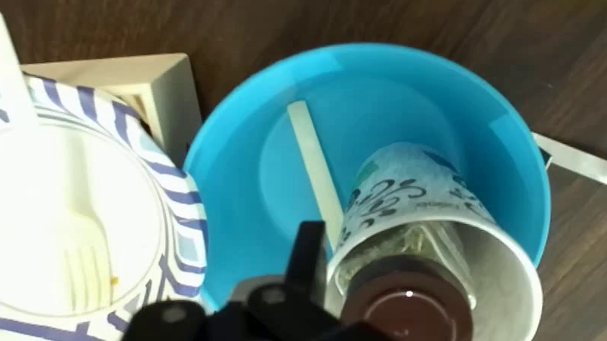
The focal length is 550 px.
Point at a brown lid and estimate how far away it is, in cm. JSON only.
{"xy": [404, 297], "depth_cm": 17.6}
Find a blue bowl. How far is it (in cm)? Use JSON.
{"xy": [386, 95], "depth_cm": 29.7}
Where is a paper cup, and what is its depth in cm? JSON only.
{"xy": [411, 189], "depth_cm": 23.1}
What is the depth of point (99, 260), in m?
0.28
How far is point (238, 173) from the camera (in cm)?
29.4
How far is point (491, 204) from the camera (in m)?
0.30
